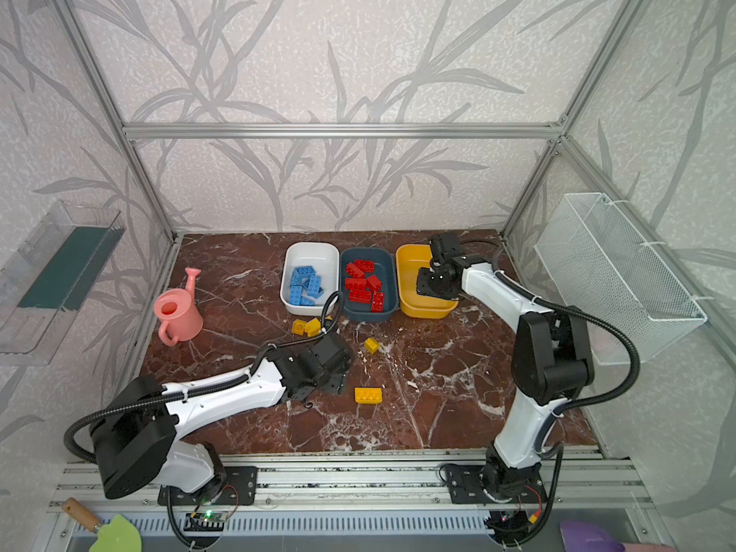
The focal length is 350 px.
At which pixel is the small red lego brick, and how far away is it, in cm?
(373, 282), 106.1 cm
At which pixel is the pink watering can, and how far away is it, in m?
(182, 321), 0.891 m
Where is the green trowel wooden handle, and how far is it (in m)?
(84, 516), 0.702 m
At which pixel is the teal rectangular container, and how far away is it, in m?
(385, 261), 1.091 m
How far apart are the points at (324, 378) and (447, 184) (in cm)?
76.0
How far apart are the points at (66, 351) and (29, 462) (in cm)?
21.7
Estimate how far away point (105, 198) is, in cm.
92.6
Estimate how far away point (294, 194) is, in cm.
115.0
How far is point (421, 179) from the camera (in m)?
1.12
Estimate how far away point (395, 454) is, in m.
0.82
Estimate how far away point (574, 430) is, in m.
0.82
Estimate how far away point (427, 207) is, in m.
1.20
